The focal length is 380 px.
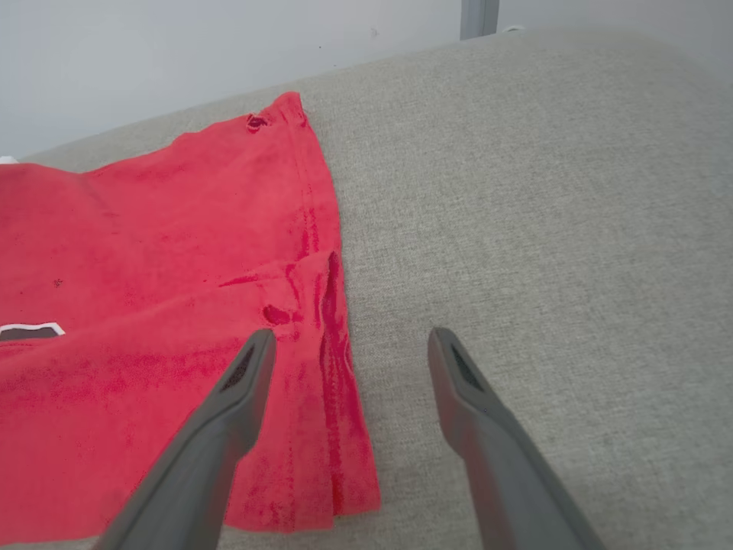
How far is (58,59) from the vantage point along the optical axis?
0.392 m

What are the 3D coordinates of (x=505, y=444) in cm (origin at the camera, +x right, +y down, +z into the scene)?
(2.7, 3.3, 7.4)

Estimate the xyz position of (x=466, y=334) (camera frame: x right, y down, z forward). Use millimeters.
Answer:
(41, 25, 159)

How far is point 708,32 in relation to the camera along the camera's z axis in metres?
0.568

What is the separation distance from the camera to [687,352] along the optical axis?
0.488ft

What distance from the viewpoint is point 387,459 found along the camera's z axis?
0.138 metres

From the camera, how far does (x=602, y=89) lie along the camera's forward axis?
0.250 meters

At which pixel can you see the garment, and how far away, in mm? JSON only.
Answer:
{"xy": [83, 305], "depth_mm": 179}

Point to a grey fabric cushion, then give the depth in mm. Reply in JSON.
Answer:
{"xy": [579, 228], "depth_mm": 184}

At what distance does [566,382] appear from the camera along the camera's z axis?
146mm

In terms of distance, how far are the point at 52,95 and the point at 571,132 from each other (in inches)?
21.75

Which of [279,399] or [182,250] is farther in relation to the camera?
[182,250]

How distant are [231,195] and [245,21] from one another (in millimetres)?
316

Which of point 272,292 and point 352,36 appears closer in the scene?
point 272,292

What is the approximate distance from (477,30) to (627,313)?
0.456 m

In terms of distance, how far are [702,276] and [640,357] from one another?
2.07 inches

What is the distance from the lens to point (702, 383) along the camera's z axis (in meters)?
0.142

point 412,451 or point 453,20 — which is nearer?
point 412,451

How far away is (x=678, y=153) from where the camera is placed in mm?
208
